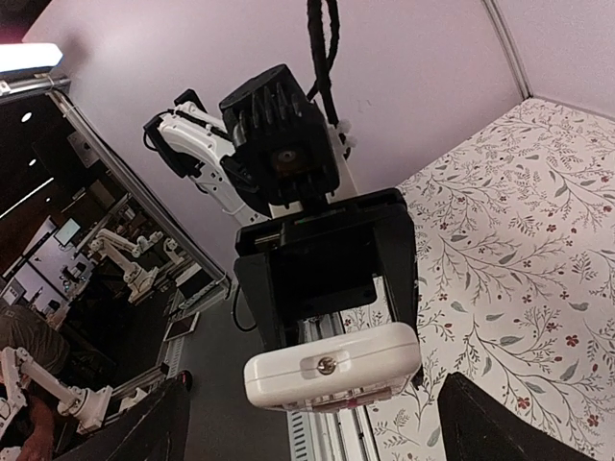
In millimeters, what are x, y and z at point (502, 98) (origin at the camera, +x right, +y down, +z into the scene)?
(539, -365, 760)

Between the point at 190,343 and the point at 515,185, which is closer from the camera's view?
the point at 515,185

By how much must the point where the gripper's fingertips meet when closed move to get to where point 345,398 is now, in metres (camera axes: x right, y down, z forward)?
(0.010, 0.000, 0.000)

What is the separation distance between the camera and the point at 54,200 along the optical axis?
3.445 m

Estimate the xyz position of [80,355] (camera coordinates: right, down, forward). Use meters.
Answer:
(-2.182, 1.209, 2.440)

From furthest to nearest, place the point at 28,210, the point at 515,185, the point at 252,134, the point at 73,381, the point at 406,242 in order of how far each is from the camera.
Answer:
the point at 28,210 → the point at 73,381 → the point at 515,185 → the point at 406,242 → the point at 252,134

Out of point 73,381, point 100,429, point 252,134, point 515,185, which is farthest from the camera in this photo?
point 73,381

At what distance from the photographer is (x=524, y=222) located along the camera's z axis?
0.464 metres

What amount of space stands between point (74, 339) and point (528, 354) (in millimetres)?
3472

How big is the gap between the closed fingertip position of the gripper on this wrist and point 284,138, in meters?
0.095

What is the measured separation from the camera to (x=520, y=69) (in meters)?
0.701

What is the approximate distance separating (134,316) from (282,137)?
12.247 ft

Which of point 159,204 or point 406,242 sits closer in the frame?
point 406,242

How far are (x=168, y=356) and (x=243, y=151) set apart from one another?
0.876 meters

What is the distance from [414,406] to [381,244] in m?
0.317

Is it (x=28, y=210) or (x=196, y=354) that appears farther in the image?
(x=28, y=210)

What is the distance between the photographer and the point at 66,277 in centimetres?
321.6

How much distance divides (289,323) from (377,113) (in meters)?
0.681

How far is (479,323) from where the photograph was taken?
0.397 m

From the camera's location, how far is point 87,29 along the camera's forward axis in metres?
0.560

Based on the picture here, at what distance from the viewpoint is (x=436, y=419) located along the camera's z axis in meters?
0.334

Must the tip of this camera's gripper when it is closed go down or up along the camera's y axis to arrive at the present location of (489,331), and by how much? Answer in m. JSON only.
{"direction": "down", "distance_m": 0.084}

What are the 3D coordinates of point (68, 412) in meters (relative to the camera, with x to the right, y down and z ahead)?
(-0.716, 0.546, 0.687)

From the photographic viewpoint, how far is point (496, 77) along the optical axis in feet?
2.403

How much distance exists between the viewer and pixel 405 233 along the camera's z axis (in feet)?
0.517

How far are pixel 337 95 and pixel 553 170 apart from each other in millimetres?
497

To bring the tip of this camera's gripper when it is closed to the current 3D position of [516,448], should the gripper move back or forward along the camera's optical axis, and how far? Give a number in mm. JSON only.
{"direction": "back", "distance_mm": 38}
